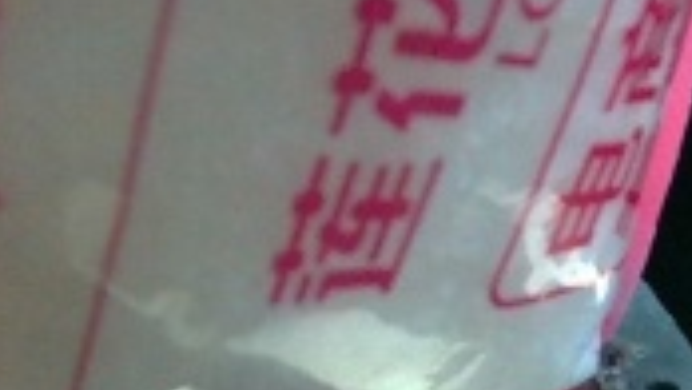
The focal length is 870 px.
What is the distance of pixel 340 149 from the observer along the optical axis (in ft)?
0.173

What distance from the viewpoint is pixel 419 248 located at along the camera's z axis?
6.0 centimetres

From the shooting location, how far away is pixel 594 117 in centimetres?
6.1

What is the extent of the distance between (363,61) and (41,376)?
0.027 m

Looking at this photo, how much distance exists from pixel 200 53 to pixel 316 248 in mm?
15

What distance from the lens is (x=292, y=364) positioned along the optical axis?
0.062m

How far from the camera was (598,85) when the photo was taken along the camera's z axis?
59mm

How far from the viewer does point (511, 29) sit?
0.176 ft

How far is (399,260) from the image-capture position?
0.060 meters

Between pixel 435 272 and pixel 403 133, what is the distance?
0.013 metres

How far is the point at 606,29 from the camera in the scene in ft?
0.188

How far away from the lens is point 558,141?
0.060 meters

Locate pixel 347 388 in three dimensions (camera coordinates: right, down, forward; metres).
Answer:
(0.000, 0.015, 0.066)

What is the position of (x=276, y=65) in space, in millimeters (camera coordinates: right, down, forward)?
(-4, -7, 49)

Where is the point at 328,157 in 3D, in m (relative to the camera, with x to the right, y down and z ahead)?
(-0.001, -0.002, 0.053)
